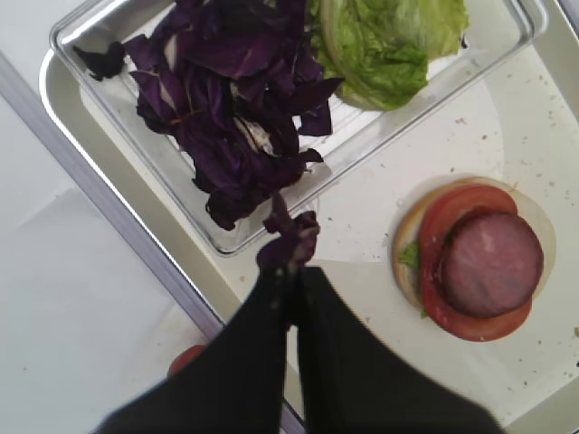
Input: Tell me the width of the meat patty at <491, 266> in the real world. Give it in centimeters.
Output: 5.6 centimeters
